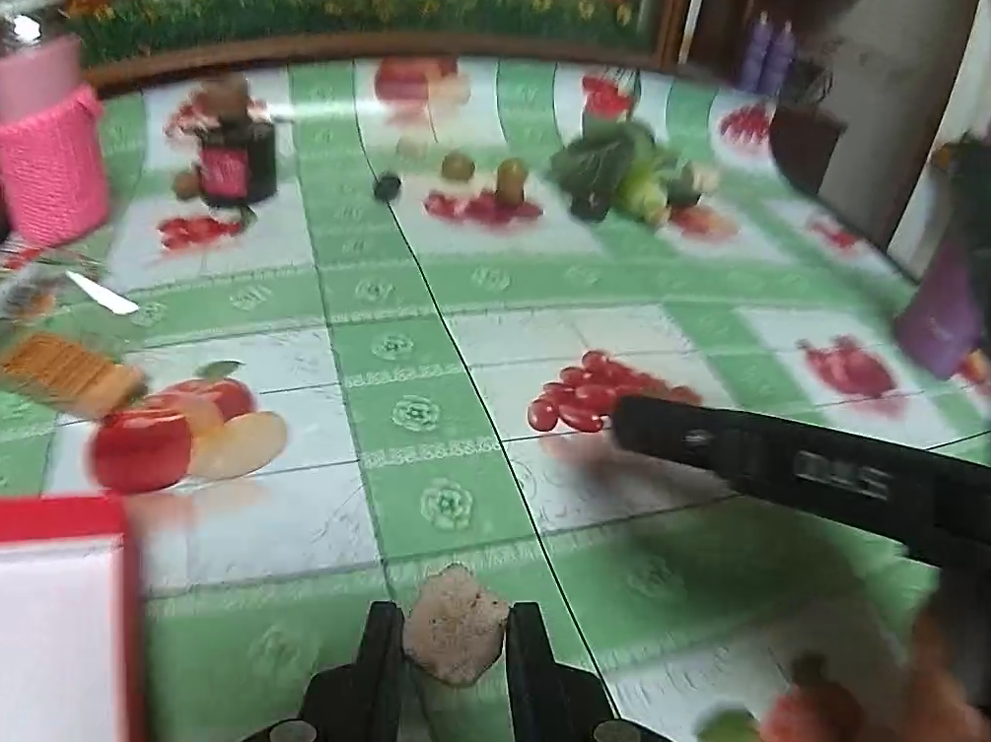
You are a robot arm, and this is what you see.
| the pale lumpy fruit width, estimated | 2.2cm |
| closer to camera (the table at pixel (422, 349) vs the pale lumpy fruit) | the pale lumpy fruit |
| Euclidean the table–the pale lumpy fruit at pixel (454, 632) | 18.8cm |
